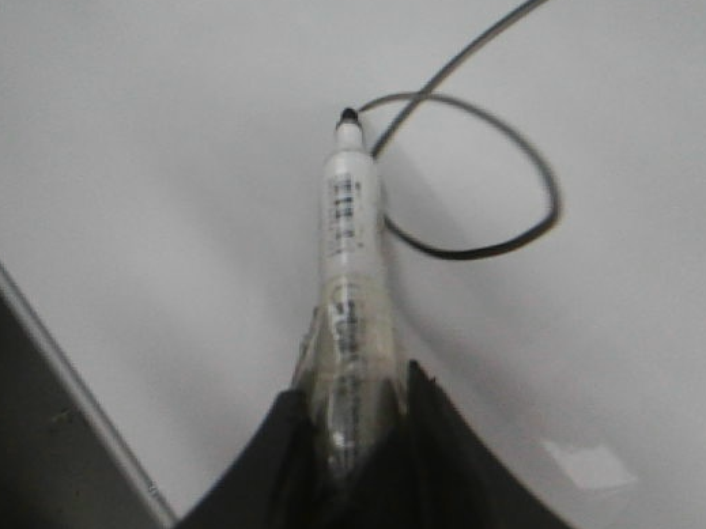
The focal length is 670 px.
Tell me how far it is between the marker seen at column 353, row 275 and the spot at column 271, row 150. [inches] Roughly is fine. Digits only.
3
what is distance of the marker seen at column 353, row 275 to the camera
[inches] Roughly is fine. Digits only.
5
Report the depth value at the spot at column 659, row 366. [inches] Roughly is fine. Digits only.
6
